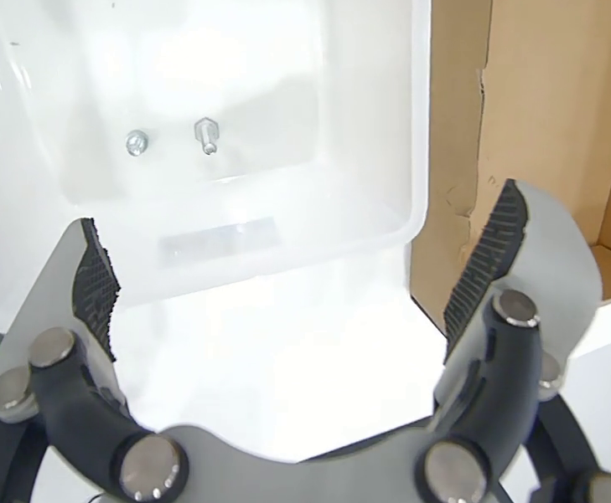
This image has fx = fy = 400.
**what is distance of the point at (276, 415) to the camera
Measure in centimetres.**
Maybe 37.9 centimetres.

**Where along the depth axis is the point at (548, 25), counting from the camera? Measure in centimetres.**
26.0 centimetres.

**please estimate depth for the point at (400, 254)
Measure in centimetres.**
About 32.8 centimetres from the camera.

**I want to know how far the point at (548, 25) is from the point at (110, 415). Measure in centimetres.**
It comes to 33.5 centimetres.

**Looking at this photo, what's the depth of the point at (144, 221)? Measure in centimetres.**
About 25.7 centimetres from the camera.

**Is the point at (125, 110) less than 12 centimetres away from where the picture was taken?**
No

